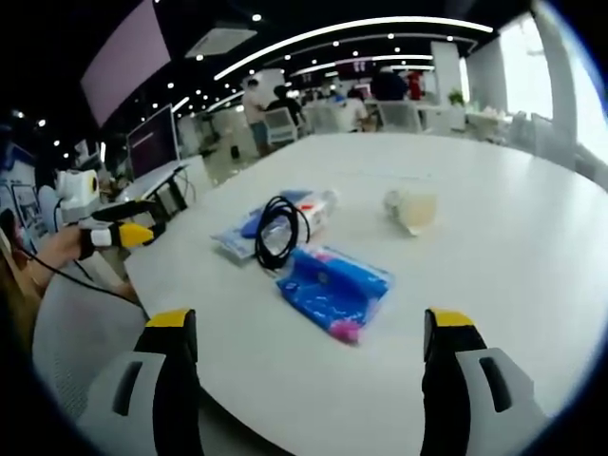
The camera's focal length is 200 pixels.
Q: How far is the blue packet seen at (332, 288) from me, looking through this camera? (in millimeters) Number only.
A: 227
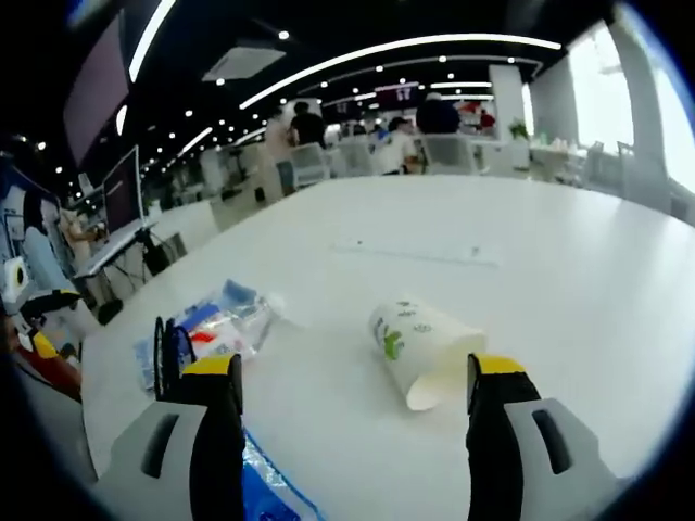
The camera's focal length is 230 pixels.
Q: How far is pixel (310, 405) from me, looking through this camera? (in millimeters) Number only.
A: 158
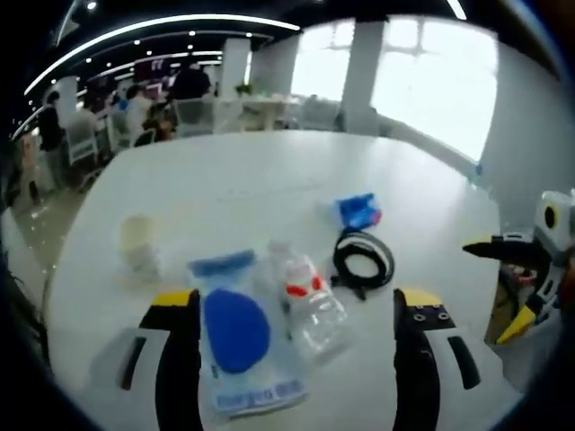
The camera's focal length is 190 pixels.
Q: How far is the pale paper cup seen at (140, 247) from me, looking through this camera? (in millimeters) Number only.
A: 173
